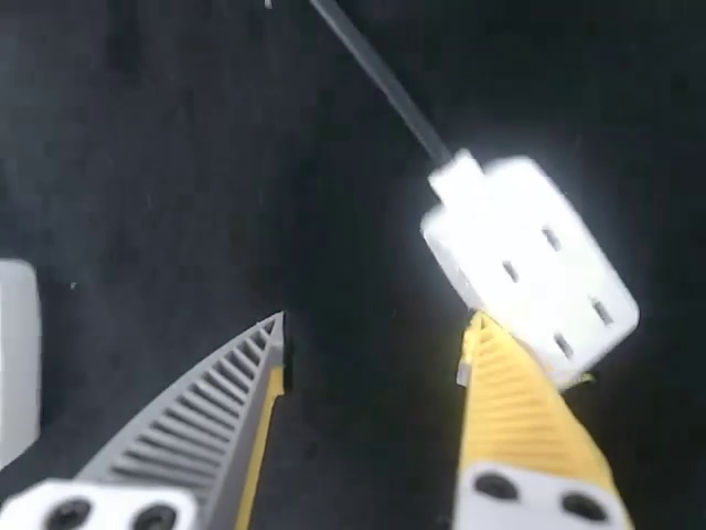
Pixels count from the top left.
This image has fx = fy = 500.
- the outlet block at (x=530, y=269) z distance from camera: 12.5 centimeters.
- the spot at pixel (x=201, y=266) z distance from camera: 13.7 centimeters.
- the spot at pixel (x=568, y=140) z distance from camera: 13.5 centimeters.
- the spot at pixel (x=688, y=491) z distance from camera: 14.9 centimeters.
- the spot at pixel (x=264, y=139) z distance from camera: 13.3 centimeters.
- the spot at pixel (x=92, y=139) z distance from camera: 13.2 centimeters.
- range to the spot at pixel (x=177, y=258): 13.6 centimeters.
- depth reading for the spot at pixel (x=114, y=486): 7.4 centimeters.
